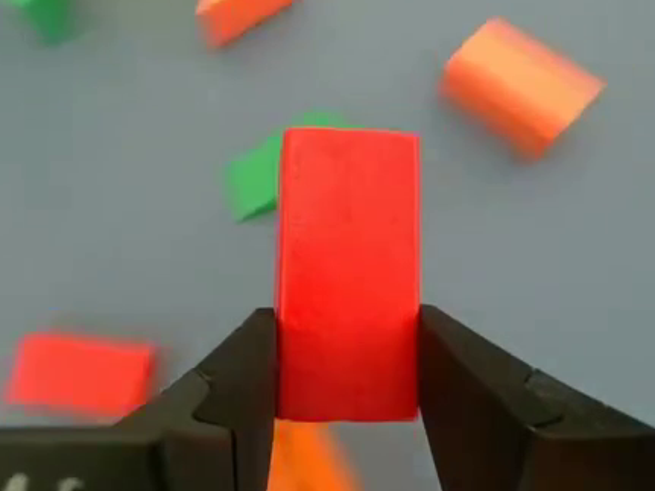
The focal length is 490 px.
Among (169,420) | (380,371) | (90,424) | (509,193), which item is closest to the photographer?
(169,420)

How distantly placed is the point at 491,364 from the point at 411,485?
15.5 centimetres

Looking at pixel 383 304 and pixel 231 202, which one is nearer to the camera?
pixel 383 304

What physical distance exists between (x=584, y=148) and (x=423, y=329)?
198 mm

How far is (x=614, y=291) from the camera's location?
0.230 meters

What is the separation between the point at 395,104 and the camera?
0.258m

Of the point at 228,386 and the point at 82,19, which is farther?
the point at 82,19

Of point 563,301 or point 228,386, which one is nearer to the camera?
point 228,386

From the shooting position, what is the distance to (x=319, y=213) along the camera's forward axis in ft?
0.331

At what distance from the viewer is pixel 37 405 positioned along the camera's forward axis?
0.217m

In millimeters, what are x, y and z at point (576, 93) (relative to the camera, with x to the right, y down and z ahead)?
(110, -67, 224)

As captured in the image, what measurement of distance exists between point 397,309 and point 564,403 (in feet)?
0.129

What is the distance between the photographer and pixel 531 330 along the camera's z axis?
226 mm

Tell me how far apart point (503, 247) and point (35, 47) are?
277mm

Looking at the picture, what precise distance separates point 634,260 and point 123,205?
245 millimetres

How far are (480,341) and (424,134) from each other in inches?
7.17

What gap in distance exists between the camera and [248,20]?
0.265 metres

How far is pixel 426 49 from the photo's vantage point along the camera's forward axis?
26.7 cm

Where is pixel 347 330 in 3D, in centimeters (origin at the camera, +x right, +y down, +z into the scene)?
(0.4, 1.7, 9.8)

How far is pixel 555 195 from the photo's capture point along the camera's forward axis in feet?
0.799

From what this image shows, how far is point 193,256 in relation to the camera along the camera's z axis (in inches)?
9.34

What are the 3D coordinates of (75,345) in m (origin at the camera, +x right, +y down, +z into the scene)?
(-0.112, 0.045, 0.211)

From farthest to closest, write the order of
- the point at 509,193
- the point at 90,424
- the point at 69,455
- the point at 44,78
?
the point at 44,78 > the point at 509,193 > the point at 90,424 > the point at 69,455
